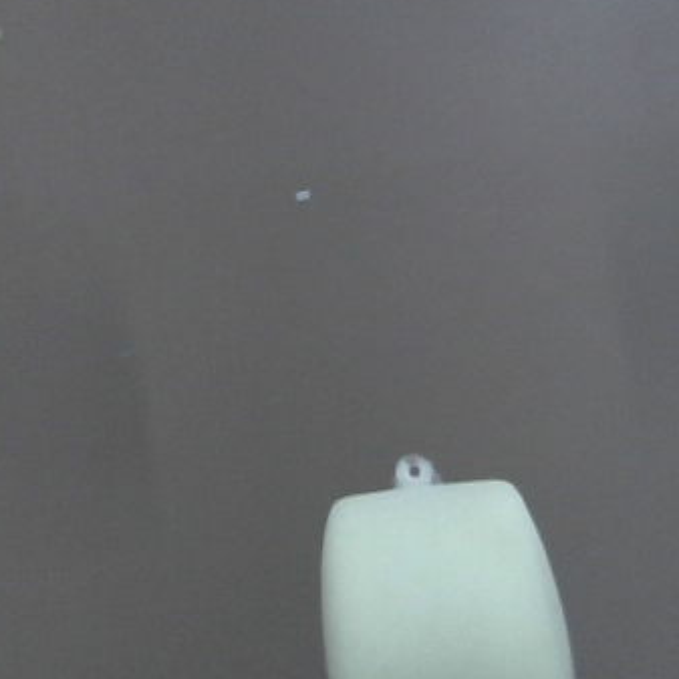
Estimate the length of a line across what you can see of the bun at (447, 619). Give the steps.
Real size ≈ 3.3 cm
Endpoints: (322, 631), (563, 609)
Size in the image = √((563 − 322)² + (631 − 609)²) = 242 px
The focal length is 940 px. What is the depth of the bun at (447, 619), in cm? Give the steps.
Distance = focal length × real size / size in the image = 940 × 3.3 / 242 = 12.8 cm
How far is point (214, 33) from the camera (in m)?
0.30
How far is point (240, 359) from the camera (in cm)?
28.4
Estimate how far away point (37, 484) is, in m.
0.27
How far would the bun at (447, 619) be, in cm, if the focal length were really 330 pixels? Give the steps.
Distance = focal length × real size / size in the image = 330 × 3.3 / 242 = 4.5 cm
